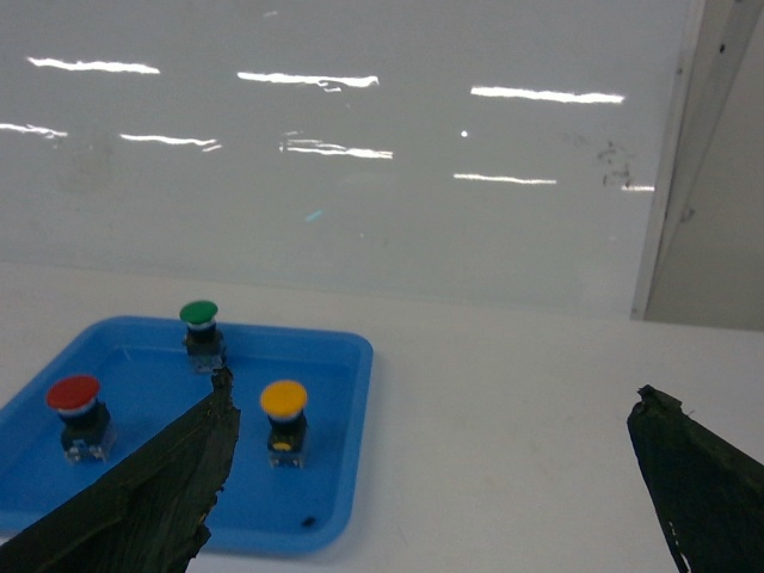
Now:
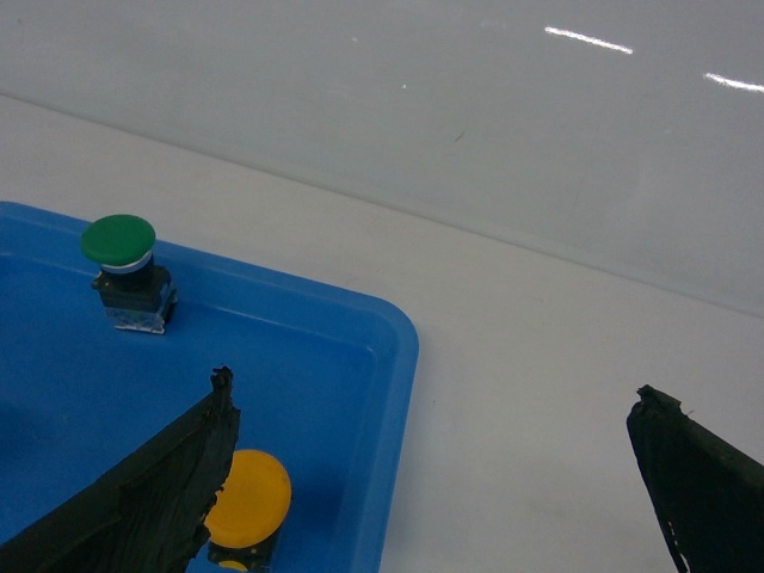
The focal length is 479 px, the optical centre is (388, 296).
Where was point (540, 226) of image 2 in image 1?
[449, 288]
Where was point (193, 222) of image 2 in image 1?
[228, 318]
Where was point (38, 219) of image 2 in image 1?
[142, 321]
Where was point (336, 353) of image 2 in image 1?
[325, 369]
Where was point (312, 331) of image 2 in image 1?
[309, 360]
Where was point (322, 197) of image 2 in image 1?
[307, 295]
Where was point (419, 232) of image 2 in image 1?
[371, 304]
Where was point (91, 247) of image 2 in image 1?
[186, 316]
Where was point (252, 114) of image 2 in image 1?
[256, 254]
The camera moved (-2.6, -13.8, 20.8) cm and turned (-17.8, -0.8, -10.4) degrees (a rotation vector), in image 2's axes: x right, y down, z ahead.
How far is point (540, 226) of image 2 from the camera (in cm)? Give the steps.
Match in image 1: (449, 288)
Lens distortion: small
With the camera's turn undone = (449, 288) rotated by (17.8, 0.8, 10.4) degrees = (474, 147)
Shift in y = 147 - 226 = -79 px
Pixels from centre = 147 - 296 = -149 px
Depth = (focal length * move down - pixels from centre * move ahead) / shift = (479 * (-13.8) - (-149) * 20.8) / (-79) = (-6610.2 - (-3099.2)) / (-79) = -3511 / (-79) = 44.4 cm
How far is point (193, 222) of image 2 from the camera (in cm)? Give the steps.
Match in image 1: (228, 318)
Lens distortion: small
With the camera's turn undone = (228, 318) rotated by (17.8, 0.8, 10.4) degrees = (241, 137)
Shift in y = 137 - 222 = -85 px
Pixels from centre = 137 - 296 = -159 px
Depth = (focal length * move down - pixels from centre * move ahead) / shift = (479 * (-13.8) - (-159) * 20.8) / (-85) = (-6610.2 - (-3307.2)) / (-85) = -3303 / (-85) = 38.9 cm
